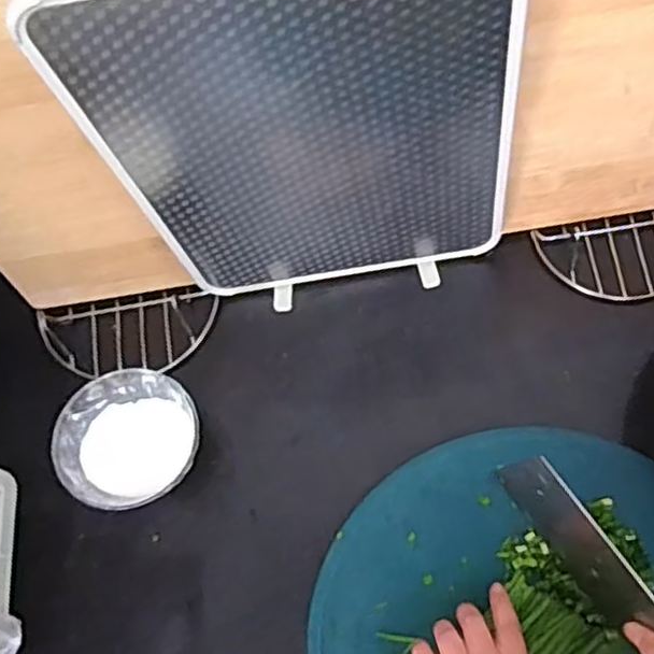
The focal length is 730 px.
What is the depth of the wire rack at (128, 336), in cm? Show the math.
Edges: (40, 337), (220, 310)
Actual span ≈ 17.5 cm
Apparent span = sqrt((220 - 40)^2 + (337 - 310)^2) = 182 px
Depth = focal length * actual span / apparent span = 730 * 17.5 / 182 = 70.2 cm
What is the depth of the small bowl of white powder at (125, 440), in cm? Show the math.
Edges: (50, 440), (200, 440)
Actual span ≈ 13.3 cm
Apparent span = 200 - 50 = 150 px
Depth = focal length * actual span / apparent span = 730 * 13.3 / 150 = 64.7 cm
